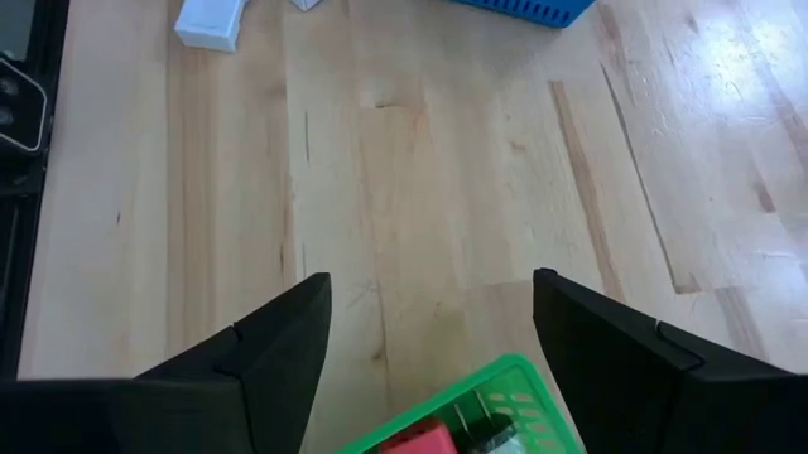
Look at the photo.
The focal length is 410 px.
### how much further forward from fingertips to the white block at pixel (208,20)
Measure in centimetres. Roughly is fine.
~19 cm

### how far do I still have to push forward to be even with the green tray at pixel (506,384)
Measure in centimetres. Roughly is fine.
~6 cm

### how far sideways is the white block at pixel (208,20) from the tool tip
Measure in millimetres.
135 mm left

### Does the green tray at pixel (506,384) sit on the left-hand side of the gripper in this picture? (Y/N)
N

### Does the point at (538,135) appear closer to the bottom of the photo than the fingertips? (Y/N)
N

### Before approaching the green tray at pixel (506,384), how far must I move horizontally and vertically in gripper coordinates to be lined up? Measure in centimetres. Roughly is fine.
4 cm right / 8 cm down

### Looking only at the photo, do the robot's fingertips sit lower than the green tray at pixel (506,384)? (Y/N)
N

